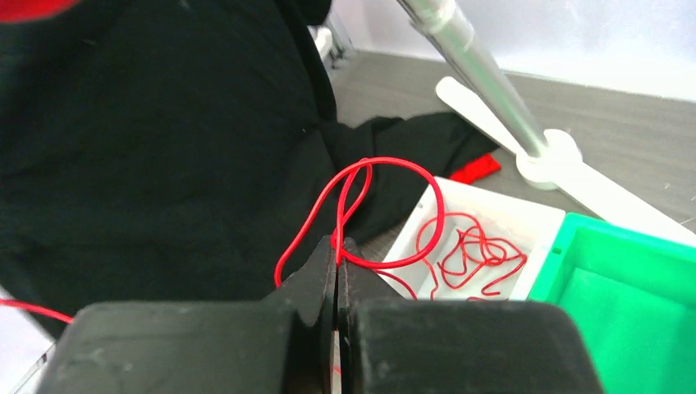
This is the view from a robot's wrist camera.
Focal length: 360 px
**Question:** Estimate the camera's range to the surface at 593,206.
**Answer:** 32.8 cm

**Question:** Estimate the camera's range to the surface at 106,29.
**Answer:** 23.8 cm

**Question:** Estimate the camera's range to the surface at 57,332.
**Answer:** 24.1 cm

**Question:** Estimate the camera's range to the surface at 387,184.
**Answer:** 43.9 cm

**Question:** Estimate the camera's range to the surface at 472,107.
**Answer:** 44.7 cm

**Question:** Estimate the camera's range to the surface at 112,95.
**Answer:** 24.4 cm

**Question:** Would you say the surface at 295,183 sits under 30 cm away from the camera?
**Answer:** no

